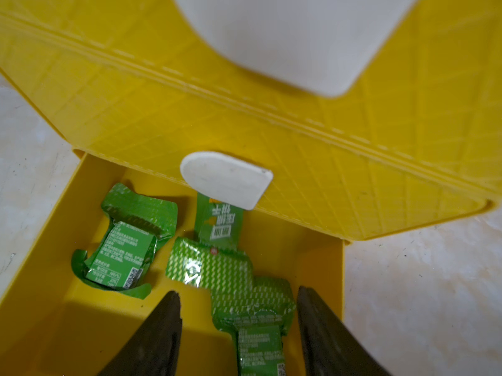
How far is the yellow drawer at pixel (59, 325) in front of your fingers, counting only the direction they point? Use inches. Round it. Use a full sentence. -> Looking down the gripper's axis, the fingertips are behind the yellow drawer at pixel (59, 325) by 1 in.
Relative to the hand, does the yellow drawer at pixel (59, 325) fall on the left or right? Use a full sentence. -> Aligning the TCP with the yellow drawer at pixel (59, 325) requires a shift to the left.
